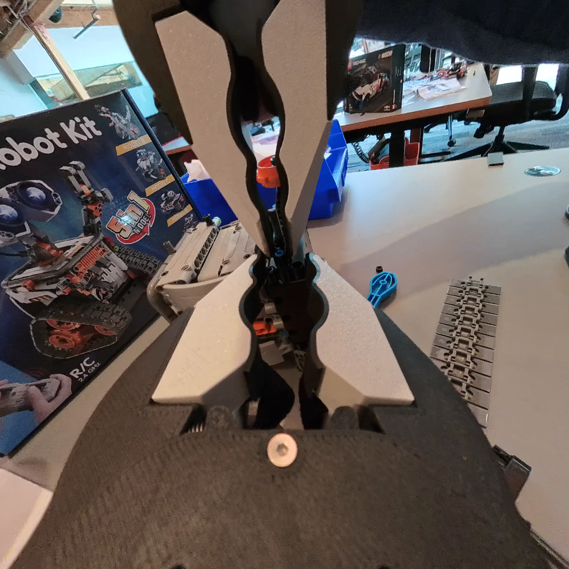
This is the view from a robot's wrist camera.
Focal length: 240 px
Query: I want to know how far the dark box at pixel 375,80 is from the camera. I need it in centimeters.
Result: 126.8
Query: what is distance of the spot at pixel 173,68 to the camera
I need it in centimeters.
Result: 9.3
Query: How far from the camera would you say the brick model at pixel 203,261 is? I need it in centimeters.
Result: 17.0
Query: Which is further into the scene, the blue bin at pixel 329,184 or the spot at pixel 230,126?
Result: blue bin at pixel 329,184
